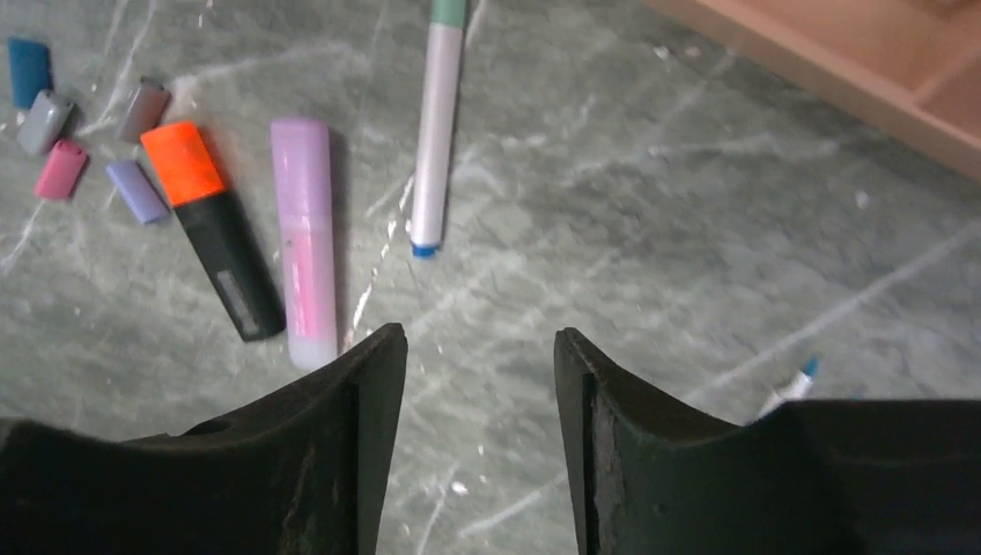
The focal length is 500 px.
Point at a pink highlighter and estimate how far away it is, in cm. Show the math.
Position in the image: (301, 135)
Endpoints: (282, 244), (332, 242)
Apparent size = sqrt((332 - 282)^2 + (244 - 242)^2) = 50 px
Physical size ≈ 2.2 cm
Distance from the camera = focal length * physical size / apparent size = 500 * 2.2 / 50 = 22.0 cm
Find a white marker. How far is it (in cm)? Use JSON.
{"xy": [444, 49], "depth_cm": 18.9}
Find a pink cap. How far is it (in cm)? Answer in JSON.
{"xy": [66, 158], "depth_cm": 23.7}
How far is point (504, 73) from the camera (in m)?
0.20
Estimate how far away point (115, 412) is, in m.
0.30
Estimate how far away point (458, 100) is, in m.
0.20
